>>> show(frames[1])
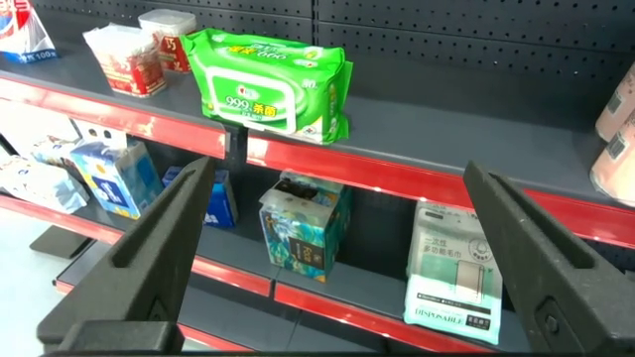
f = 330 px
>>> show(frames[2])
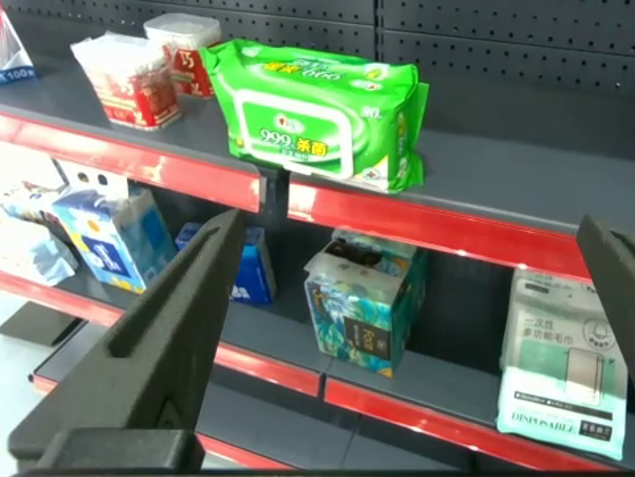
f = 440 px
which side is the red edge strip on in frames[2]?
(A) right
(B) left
A
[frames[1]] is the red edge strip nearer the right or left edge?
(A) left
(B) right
A
